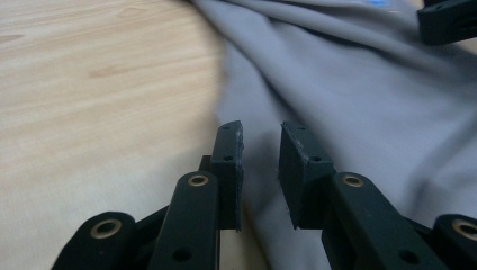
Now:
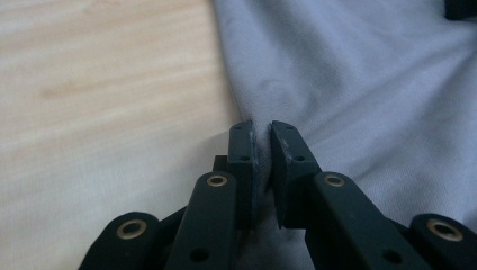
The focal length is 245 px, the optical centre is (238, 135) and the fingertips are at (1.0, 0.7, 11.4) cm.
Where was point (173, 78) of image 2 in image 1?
[189, 65]
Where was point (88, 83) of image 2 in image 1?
[124, 68]
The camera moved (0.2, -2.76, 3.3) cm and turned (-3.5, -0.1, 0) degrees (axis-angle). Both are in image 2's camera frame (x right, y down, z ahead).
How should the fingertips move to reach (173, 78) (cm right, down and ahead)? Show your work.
Same point in image 1: (189, 65)
Lens distortion: small
Corrected for the turn = (189, 65) rotated by (3.5, 0.1, 0) degrees = (188, 49)
Parallax in y = 49 - 78 = -29 px
Pixels from centre = 49 - 135 = -86 px
Depth = (focal length * move down - pixels from centre * move ahead) / parallax = (245 * (-2.76) - (-86) * 3.3) / (-29) = (-676.2 - (-283.8)) / (-29) = -392.4 / (-29) = 13.5 cm
Right of the camera = (x - centre x) * depth / focal length = (173 - 238) * 13.5 / 245 = -3.6 cm
Down from the camera = (y - centre y) * depth / focal length = (78 - 135) * 13.5 / 245 = -3.1 cm
From the fingertips = (right, down, depth) - fingertips = (-3.6, -3.1, 13.5) - (1.0, 0.7, 11.4) = (-4.6, -3.8, 2.1) cm
Between the fingers? no
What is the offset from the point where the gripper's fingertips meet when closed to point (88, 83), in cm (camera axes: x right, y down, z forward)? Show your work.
Same point in image 1: (124, 68)
Lens distortion: small
Corrected for the turn = (124, 68) rotated by (3.5, 0.1, 0) degrees = (122, 52)
Parallax in x = 122 - 88 = 34 px
Pixels from centre = 122 - 238 = -116 px
Depth = (focal length * move right - pixels from centre * move ahead) / parallax = (245 * 0.2 - (-116) * 3.3) / 34 = (49 - (-382.8)) / 34 = 431.8 / 34 = 12.7 cm
Right of the camera = (x - centre x) * depth / focal length = (88 - 238) * 12.7 / 245 = -7.8 cm
Down from the camera = (y - centre y) * depth / focal length = (83 - 135) * 12.7 / 245 = -2.7 cm
From the fingertips = (right, down, depth) - fingertips = (-7.8, -2.7, 12.7) - (1.0, 0.7, 11.4) = (-8.8, -3.4, 1.3) cm
Between the fingers? no
